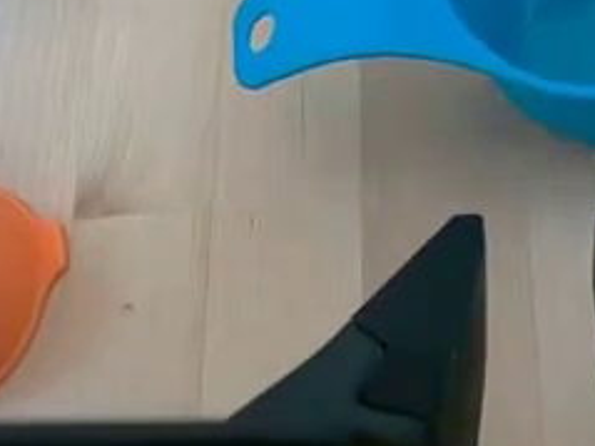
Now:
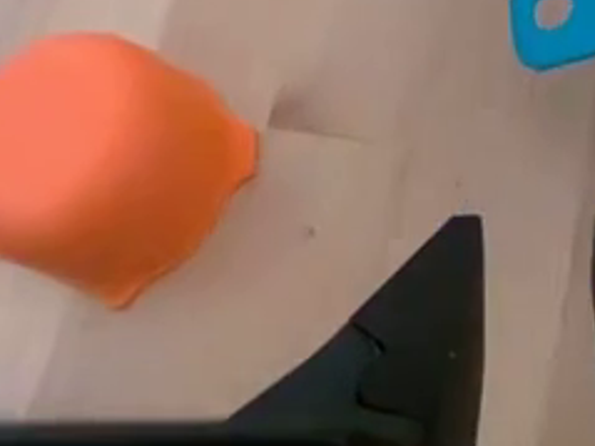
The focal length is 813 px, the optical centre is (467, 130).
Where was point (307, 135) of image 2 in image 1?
[110, 218]
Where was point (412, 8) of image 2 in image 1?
[186, 78]
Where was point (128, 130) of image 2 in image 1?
out of view
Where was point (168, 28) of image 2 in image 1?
out of view
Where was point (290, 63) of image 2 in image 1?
[84, 155]
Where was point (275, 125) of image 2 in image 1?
[80, 216]
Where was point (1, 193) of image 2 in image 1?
out of view
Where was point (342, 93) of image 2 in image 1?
[136, 171]
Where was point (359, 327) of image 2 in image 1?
on the gripper
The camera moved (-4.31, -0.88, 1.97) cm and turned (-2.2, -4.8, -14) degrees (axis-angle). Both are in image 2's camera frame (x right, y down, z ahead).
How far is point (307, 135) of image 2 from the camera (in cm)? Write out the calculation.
Match in image 1: (110, 218)
Lens distortion: small
Corrected for the turn = (110, 218) rotated by (2.2, 4.8, 14) degrees = (182, 107)
Shift in x = 182 − 307 = -125 px
Pixels from centre = 182 − 467 = -285 px
Depth = (focal length × move right − pixels from centre × move ahead) / shift = (813 × (-4.31) − (-285) × 1.97) / (-125) = (-3504.03 − (-561.45)) / (-125) = -2942.58 / (-125) = 23.5 cm
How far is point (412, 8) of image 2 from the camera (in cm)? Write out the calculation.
Match in image 1: (186, 78)
Lens distortion: small
Corrected for the turn = (186, 78) rotated by (2.2, 4.8, 14) degrees = (283, -9)
Shift in x = 283 − 412 = -129 px
Pixels from centre = 283 − 467 = -184 px
Depth = (focal length × move right − pixels from centre × move ahead) / shift = (813 × (-4.31) − (-184) × 1.97) / (-129) = (-3504.03 − (-362.48)) / (-129) = -3141.55 / (-129) = 24.4 cm
